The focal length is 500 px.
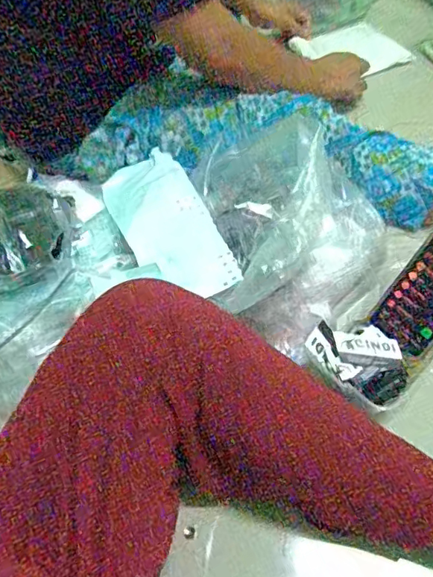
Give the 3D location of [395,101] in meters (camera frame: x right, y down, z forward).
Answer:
(0.321, -0.336, 0.880)

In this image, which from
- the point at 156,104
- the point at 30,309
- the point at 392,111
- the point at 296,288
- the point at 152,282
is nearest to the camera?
the point at 152,282

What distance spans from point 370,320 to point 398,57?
0.59 m

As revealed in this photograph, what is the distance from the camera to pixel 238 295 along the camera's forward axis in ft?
1.79

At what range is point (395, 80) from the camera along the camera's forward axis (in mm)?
895

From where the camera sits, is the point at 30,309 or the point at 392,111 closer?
the point at 30,309

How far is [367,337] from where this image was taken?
56.7cm

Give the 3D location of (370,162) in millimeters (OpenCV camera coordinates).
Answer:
(212, -174, 676)

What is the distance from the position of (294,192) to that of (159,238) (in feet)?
0.54

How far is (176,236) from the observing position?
581 millimetres

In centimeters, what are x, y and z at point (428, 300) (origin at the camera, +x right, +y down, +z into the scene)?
(23.9, 1.4, 55.6)

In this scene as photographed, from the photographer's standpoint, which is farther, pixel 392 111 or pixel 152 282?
pixel 392 111

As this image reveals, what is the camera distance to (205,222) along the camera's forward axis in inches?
23.19

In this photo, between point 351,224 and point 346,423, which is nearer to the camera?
point 346,423

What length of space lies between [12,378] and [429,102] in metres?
0.80

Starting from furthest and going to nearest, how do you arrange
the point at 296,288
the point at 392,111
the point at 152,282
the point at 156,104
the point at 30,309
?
the point at 392,111 > the point at 156,104 > the point at 296,288 > the point at 30,309 > the point at 152,282

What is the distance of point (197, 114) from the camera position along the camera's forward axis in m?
0.68

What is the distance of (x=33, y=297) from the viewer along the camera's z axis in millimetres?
526

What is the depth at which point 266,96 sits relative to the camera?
683mm

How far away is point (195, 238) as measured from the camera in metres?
0.58

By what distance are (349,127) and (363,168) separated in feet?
0.19

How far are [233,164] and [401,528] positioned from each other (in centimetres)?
45.0

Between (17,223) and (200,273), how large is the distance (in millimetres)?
200
